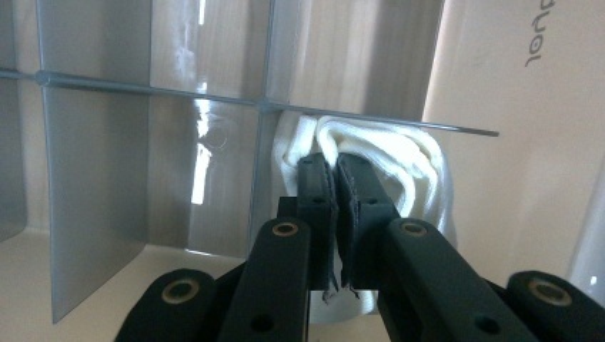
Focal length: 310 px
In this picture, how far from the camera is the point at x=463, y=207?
0.123 meters.
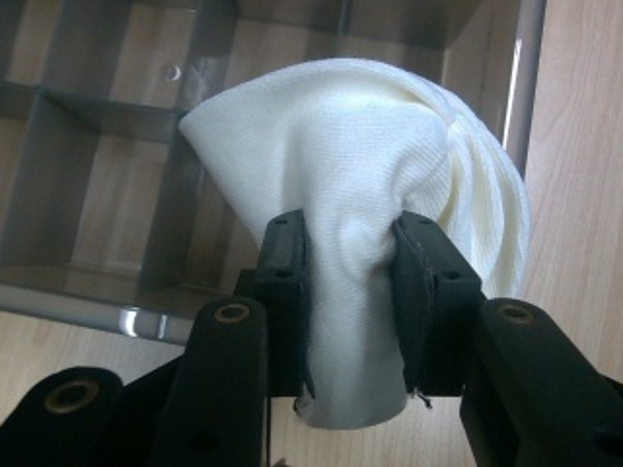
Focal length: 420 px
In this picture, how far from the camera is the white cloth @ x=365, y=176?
0.098 meters.
